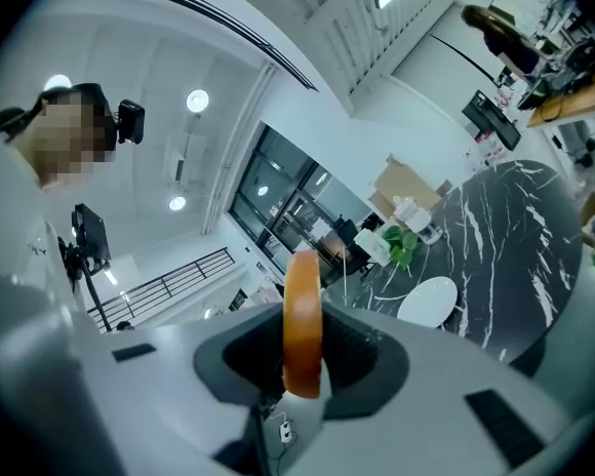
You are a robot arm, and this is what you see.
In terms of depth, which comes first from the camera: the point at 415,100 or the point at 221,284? point at 415,100
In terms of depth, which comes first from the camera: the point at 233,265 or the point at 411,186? point at 411,186
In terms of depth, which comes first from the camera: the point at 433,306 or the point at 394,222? point at 433,306
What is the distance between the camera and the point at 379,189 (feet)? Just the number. 8.9
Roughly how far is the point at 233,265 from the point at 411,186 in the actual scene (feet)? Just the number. 18.7
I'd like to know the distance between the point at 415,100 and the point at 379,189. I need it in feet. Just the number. 6.3
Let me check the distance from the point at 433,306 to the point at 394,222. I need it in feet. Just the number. 9.1
